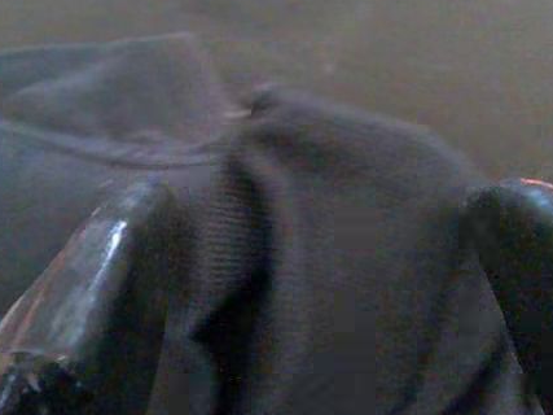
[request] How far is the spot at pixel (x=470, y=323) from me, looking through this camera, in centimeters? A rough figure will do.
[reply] Around 10 cm
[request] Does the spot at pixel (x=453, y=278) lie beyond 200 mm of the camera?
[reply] No
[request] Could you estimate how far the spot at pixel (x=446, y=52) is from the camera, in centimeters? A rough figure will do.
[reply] Around 27 cm
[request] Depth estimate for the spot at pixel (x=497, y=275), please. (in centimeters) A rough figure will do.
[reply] Around 9 cm
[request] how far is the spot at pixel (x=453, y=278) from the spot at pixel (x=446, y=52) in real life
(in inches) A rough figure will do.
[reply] Around 8 in
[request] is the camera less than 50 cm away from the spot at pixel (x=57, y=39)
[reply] Yes
